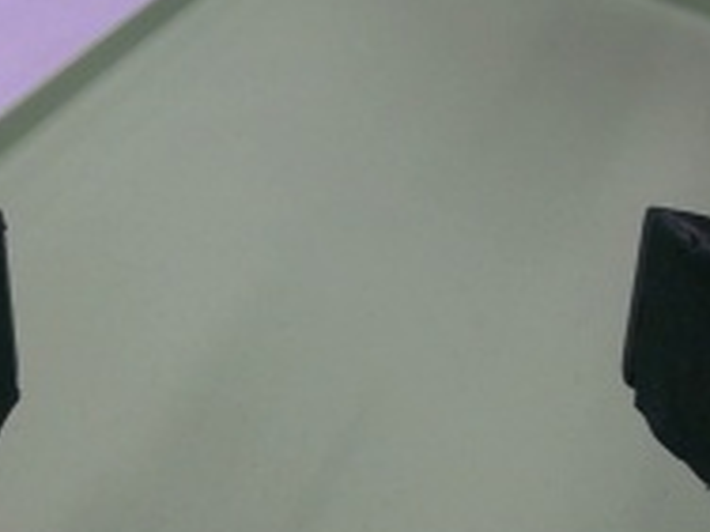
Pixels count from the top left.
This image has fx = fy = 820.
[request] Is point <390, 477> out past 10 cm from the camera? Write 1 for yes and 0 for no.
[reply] 1
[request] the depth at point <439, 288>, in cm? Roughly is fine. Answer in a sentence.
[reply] The distance between the lens and point <439, 288> is 27 cm.
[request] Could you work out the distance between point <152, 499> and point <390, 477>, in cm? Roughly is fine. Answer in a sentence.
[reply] The vector from point <152, 499> to point <390, 477> has a length of 6 cm.
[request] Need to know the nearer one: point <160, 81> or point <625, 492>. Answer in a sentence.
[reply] Between point <625, 492> and point <160, 81>, the nearer to the camera turns out to be point <625, 492>.
